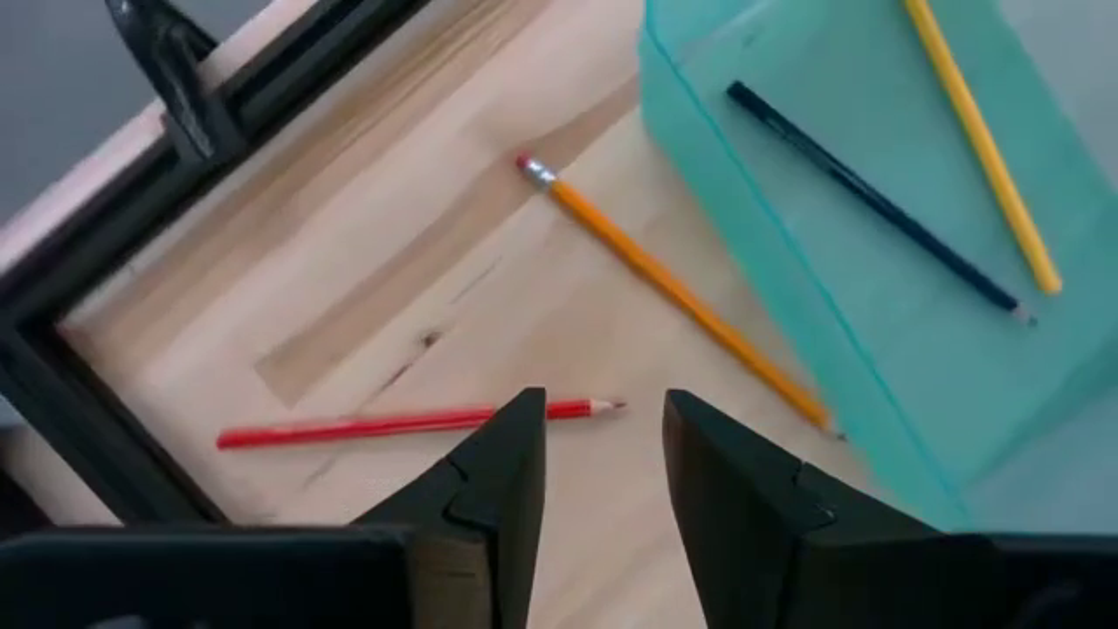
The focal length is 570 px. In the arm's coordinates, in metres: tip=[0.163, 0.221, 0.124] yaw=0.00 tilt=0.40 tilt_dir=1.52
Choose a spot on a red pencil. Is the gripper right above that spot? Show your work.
Red pencil: pixel (355, 427)
Spot straight below the gripper: (580, 378)
Error right in the picture ≈ -0.098 m
Error up in the picture ≈ -0.021 m
Picture right, in the arm's axes = (cos(yaw), sin(yaw)) = (cos(0.00), sin(0.00)) = (1.000, 0.000)
Picture up, in the arm's axes = (-sin(yaw), cos(yaw)) = (0.000, 1.000)
Move = error right × picture right + error up × picture up = -0.098 × (1.000, 0.000) + (-0.021) × (0.000, 1.000) = (-0.098, -0.021) m
New position = tip + move = (0.163, 0.221) + (-0.098, -0.021) = (0.065, 0.200) m
Distance to move = √((-0.098)² + (-0.021)²) = 0.100 m
Lined up (within 0.02 m)? 0.100 ≥ 0.02, so no
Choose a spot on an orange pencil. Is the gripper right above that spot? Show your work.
Orange pencil: pixel (641, 262)
Spot straight below the gripper: (580, 378)
Error right in the picture ≈ 0.027 m
Error up in the picture ≈ 0.050 m
Picture right, in the arm's axes = (cos(yaw), sin(yaw)) = (cos(0.00), sin(0.00)) = (1.000, 0.000)
Picture up, in the arm's axes = (-sin(yaw), cos(yaw)) = (0.000, 1.000)
Move = error right × picture right + error up × picture up = 0.027 × (1.000, 0.000) + 0.050 × (0.000, 1.000) = (0.027, 0.050) m
New position = tip + move = (0.163, 0.221) + (0.027, 0.050) = (0.190, 0.271) m
Distance to move = √(0.027² + 0.050²) = 0.057 m
Lined up (within 0.02 m)? 0.057 ≥ 0.02, so no
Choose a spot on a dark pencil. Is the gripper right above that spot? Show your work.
Dark pencil: pixel (743, 95)
Spot straight below the gripper: (580, 378)
Error right in the picture ≈ 0.072 m
Error up in the picture ≈ 0.126 m
Picture right, in the arm's axes = (cos(yaw), sin(yaw)) = (cos(0.00), sin(0.00)) = (1.000, 0.000)
Picture up, in the arm's axes = (-sin(yaw), cos(yaw)) = (0.000, 1.000)
Move = error right × picture right + error up × picture up = 0.072 × (1.000, 0.000) + 0.126 × (0.000, 1.000) = (0.072, 0.126) m
New position = tip + move = (0.163, 0.221) + (0.072, 0.126) = (0.235, 0.347) m
Distance to move = √(0.072² + 0.126²) = 0.145 m
Lined up (within 0.02 m)? 0.145 ≥ 0.02, so no
